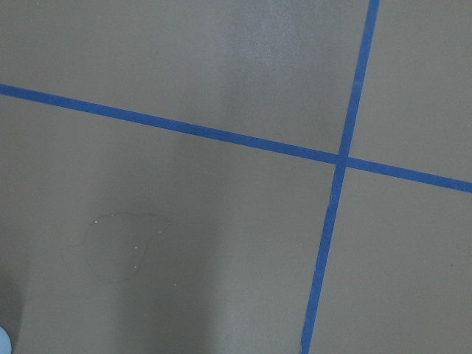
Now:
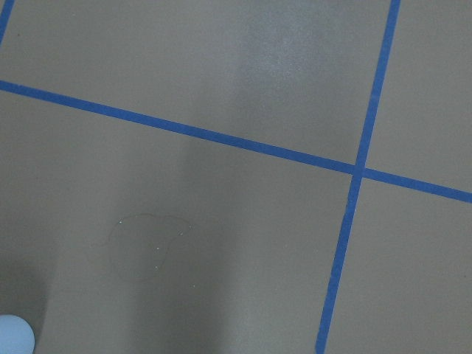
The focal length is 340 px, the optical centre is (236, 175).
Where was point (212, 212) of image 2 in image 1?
[192, 208]
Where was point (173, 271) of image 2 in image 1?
[153, 270]
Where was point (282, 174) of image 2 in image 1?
[264, 166]
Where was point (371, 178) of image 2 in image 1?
[355, 167]
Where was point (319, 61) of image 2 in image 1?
[300, 46]
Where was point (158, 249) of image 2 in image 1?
[136, 248]
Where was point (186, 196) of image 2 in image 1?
[164, 192]
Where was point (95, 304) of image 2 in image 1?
[73, 307]
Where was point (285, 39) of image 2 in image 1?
[263, 23]
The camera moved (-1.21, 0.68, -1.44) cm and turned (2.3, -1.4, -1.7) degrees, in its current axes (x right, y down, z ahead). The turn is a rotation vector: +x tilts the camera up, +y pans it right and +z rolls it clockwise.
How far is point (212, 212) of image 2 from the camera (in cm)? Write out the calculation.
Match in image 1: (192, 208)
Lens distortion: small
Without the rotation = (192, 208) rotated by (-2.3, 1.4, 1.7) degrees = (199, 221)
Disparity in x = 199 - 212 = -13 px
Pixels from centre = 199 - 236 = -37 px
Depth = (focal length * move right - pixels from centre * move ahead) / disparity = (340 * (-1.21) - (-37) * (-1.44)) / (-13) = (-411.4 - 53.28) / (-13) = -464.68 / (-13) = 35.7 cm
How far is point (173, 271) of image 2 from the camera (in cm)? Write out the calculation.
Match in image 1: (153, 270)
Lens distortion: small
Without the rotation = (153, 270) rotated by (-2.3, 1.4, 1.7) degrees = (158, 282)
Disparity in x = 158 - 173 = -15 px
Pixels from centre = 158 - 236 = -78 px
Depth = (focal length * move right - pixels from centre * move ahead) / disparity = (340 * (-1.21) - (-78) * (-1.44)) / (-15) = (-411.4 - 112.32) / (-15) = -523.72 / (-15) = 34.9 cm
